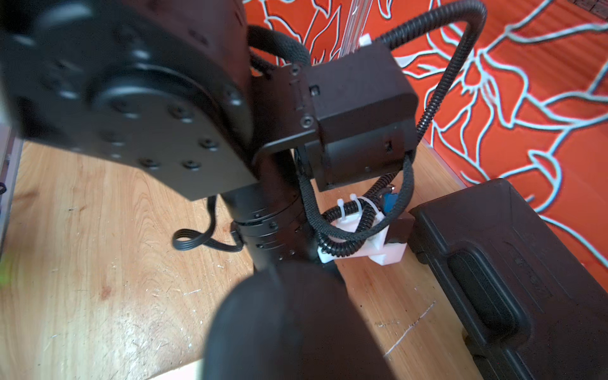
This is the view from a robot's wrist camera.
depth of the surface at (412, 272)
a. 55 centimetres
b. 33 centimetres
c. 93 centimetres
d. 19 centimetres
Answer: b
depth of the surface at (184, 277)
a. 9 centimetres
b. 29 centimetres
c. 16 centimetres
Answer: b
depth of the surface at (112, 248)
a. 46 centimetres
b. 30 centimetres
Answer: b
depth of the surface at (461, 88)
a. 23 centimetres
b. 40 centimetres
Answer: b
